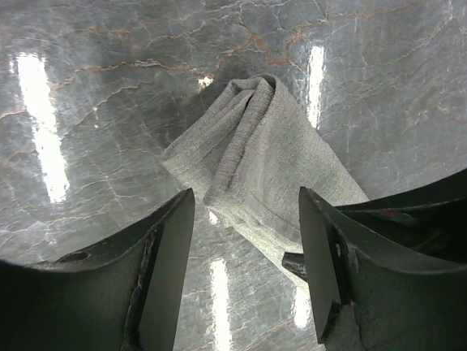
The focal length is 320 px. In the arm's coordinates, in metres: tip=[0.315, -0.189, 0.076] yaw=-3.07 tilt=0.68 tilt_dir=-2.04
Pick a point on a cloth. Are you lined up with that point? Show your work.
Cloth: at (247, 156)
Spot straight below the gripper: (225, 175)
Error right in the picture ~ 0.014 m
Error up in the picture ~ 0.009 m
Picture right, in the arm's axes = (cos(yaw), sin(yaw)) = (cos(-3.07), sin(-3.07)) = (-0.997, -0.072)
Picture up, in the arm's axes = (-sin(yaw), cos(yaw)) = (0.072, -0.997)
Move = error right * picture right + error up * picture up = 0.014 * (-0.997, -0.072) + 0.009 * (0.072, -0.997) = (-0.013, -0.010) m
Goal = tip + move = (0.315, -0.189) + (-0.013, -0.010) = (0.302, -0.199) m
Length of the move = sqrt((-0.013)**2 + (-0.010)**2) = 0.016 m
Lined up (within 0.02 m)? 0.016 < 0.02, so yes
